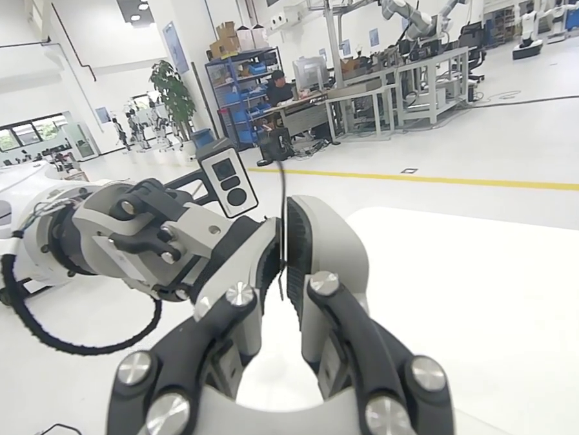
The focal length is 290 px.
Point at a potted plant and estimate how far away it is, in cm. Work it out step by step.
Location: (176, 98)
Endpoints: (158, 62), (191, 131)
Apparent size = √((191 − 158)² + (131 − 62)²) = 76 px
True size ≈ 137.8 cm
Depth = focal length × true size / apparent size = 290 × 137.8 / 76 = 525.8 cm
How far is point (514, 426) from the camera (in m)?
0.26
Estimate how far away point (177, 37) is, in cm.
492.5
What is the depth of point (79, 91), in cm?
607.9
